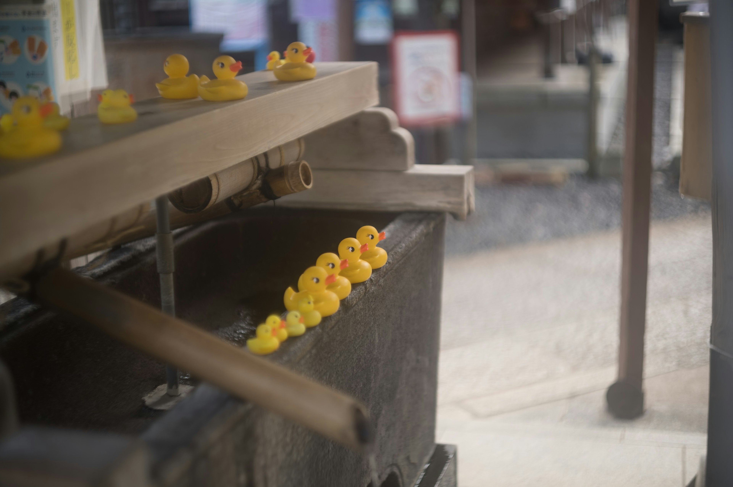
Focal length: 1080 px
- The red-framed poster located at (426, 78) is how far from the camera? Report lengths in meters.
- approx. 4.19 m
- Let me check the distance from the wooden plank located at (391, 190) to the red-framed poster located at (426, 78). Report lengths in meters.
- approx. 2.28 m
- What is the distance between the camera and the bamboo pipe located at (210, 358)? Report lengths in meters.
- approx. 1.26 m
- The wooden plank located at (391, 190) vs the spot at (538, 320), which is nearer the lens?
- the wooden plank located at (391, 190)
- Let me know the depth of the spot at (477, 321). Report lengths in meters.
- approx. 3.16 m
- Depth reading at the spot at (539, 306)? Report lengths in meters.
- approx. 3.26 m
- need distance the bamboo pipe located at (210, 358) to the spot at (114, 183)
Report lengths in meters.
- approx. 0.23 m
